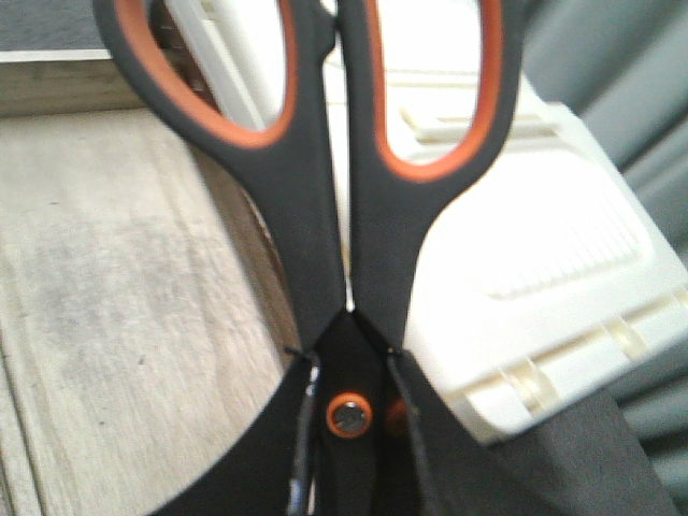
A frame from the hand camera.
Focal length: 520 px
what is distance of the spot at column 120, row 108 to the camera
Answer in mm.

398

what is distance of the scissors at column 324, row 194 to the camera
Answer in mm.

95

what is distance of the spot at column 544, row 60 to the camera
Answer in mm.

639

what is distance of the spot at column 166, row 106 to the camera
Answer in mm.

88

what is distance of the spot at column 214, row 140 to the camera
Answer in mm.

90

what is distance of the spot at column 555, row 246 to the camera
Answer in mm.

294

